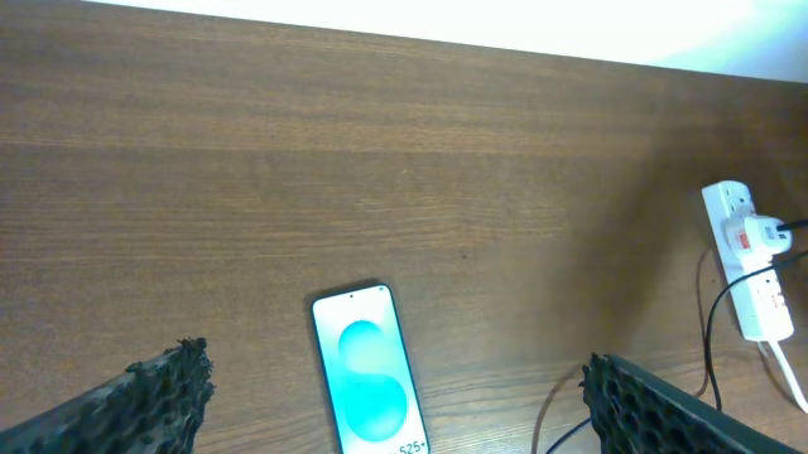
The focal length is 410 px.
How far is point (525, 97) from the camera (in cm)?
51.3
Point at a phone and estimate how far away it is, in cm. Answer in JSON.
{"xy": [366, 365], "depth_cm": 36.3}
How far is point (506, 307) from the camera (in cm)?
42.9
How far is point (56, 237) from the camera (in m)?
0.326
